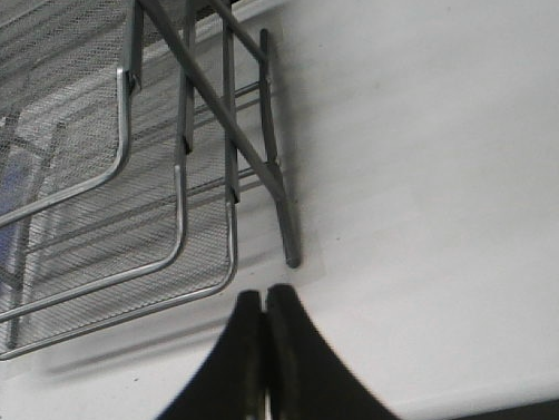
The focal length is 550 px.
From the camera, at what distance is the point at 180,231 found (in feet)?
1.03

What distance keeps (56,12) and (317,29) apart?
236 millimetres

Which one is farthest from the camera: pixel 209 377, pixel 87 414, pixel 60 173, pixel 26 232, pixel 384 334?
pixel 26 232

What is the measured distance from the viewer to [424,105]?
1.386 feet

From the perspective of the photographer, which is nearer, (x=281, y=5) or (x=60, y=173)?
(x=60, y=173)

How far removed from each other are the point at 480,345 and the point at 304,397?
0.28 m

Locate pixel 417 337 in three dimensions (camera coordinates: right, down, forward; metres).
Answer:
(0.082, 0.076, 0.339)

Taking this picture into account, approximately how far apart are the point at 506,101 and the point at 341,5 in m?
0.21

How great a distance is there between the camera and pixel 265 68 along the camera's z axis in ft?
1.65

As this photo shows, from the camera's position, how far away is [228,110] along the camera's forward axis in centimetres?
40.0

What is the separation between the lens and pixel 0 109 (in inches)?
15.48

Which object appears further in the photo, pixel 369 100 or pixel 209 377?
pixel 369 100

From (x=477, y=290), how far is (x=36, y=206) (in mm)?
260

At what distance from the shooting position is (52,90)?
0.37 meters

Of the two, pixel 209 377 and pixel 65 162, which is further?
pixel 65 162

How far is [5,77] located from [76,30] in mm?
71

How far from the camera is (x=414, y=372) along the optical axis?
1.081 ft

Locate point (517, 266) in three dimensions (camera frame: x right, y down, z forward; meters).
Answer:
(0.140, 0.033, 0.332)

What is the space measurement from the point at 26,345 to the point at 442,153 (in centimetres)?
34.5

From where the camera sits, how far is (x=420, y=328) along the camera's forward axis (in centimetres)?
34.0

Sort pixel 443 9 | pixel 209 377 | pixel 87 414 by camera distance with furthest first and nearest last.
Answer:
pixel 443 9 → pixel 87 414 → pixel 209 377

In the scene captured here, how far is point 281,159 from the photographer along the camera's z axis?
460 mm

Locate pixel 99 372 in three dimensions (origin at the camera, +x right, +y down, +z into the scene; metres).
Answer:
(-0.141, 0.127, 0.435)
